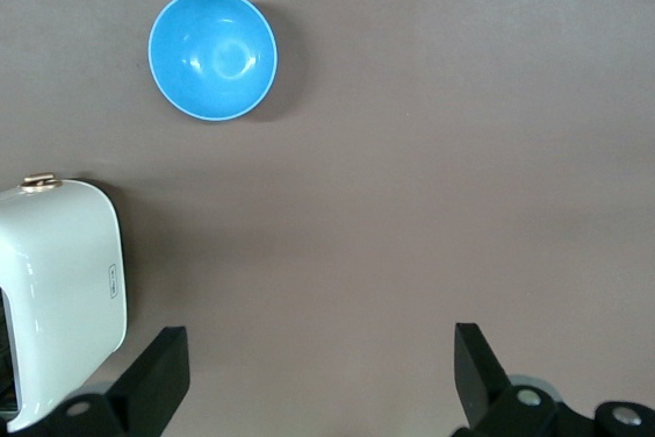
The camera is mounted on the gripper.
how do i move the hand so it points straight at the blue bowl at column 213, row 44, left/right and up/down
I need it in cm. Return JSON. Count left and up as positive.
Answer:
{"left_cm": 14.8, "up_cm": 16.5}
Operator question: is the white toaster to the gripper's left in this view? Return JSON.
Answer:
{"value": true}
The blue bowl at column 213, row 44 — how far ahead of the fingertips along the approach axis in cm? Return JSON.
Answer:
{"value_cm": 36.0}
How much farther forward along the gripper's pointing direction is the white toaster than the fingertips in cm? Return JSON.
Answer:
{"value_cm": 26.2}
